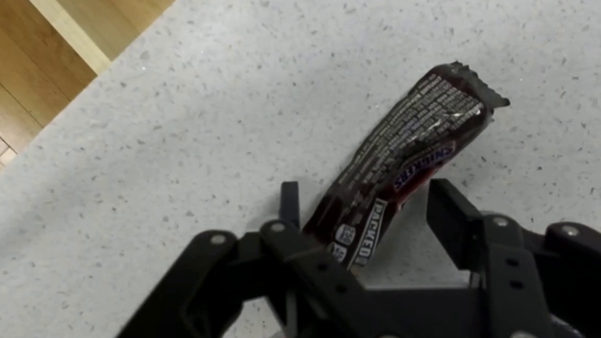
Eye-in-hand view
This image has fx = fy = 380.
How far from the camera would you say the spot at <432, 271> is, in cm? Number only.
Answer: 19.2
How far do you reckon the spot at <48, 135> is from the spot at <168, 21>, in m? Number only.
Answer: 0.077
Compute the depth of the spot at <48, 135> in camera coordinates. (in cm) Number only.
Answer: 17.3
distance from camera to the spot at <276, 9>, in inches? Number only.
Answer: 6.3
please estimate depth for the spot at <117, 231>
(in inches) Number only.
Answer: 7.3
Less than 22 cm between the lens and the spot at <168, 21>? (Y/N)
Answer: Y
